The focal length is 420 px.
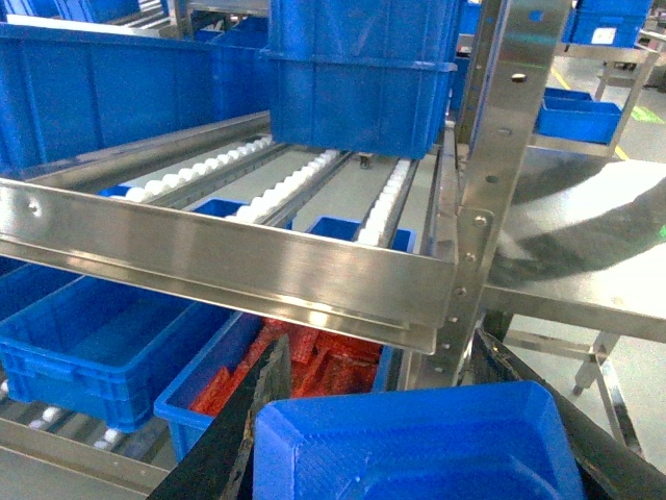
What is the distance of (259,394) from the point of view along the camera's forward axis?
0.072m

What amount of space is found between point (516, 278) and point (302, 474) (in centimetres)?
57.2

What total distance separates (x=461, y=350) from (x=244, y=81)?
772mm

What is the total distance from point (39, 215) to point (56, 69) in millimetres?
201

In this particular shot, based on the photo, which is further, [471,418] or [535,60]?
[535,60]

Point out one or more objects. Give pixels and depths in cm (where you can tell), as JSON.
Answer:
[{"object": "steel rail", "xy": [230, 261], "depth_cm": 41.2}, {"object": "open bright blue plastic crate", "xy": [95, 338]}]

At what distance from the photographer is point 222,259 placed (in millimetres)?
414

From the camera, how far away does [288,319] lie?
0.419m

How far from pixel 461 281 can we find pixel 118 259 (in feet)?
1.290

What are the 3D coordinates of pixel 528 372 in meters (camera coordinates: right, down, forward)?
(0.035, 0.021, 0.079)

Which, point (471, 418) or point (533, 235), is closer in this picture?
point (471, 418)

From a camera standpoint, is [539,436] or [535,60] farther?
[535,60]

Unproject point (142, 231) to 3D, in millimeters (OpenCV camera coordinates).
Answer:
(-203, -30, 425)

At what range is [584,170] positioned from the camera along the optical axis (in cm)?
94.6

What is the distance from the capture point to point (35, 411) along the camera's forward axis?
86.4cm

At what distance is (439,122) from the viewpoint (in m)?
0.868

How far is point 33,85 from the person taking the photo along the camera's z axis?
19.40 inches

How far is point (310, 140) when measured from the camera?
842 mm
